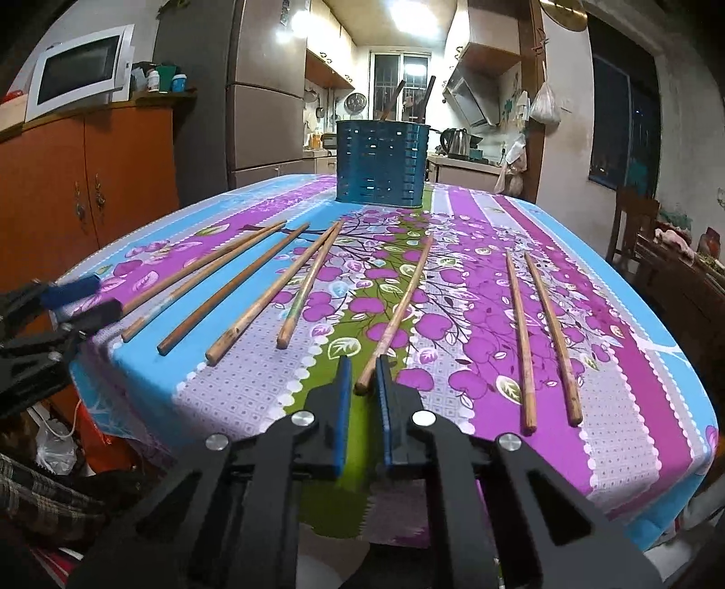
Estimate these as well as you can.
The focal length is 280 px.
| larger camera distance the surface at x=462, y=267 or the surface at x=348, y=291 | The surface at x=462, y=267. |
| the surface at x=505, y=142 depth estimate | 67 inches. |
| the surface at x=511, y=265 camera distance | 10 inches. |
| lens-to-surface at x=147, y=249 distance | 11 inches. |
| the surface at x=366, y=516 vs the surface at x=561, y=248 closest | The surface at x=366, y=516. |
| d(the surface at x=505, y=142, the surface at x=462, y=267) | 84 inches. |
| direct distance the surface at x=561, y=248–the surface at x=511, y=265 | 7 inches. |
